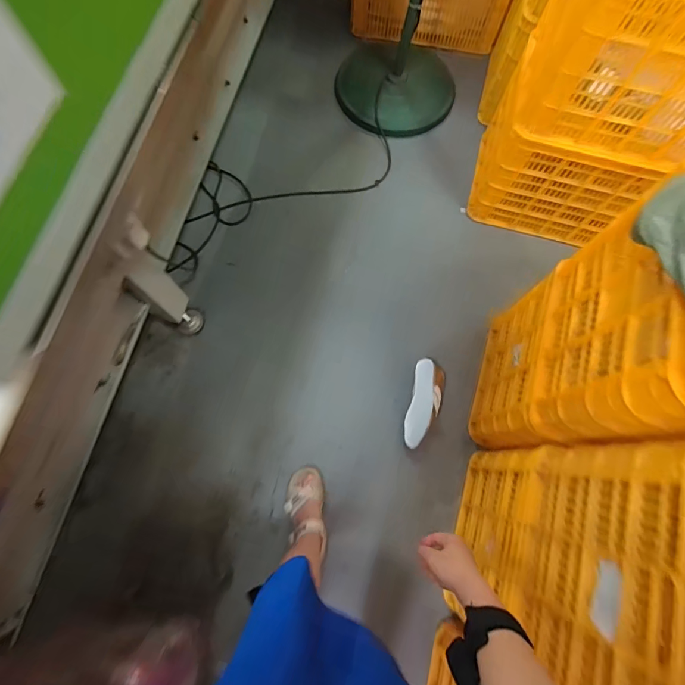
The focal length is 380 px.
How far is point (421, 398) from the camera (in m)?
1.054
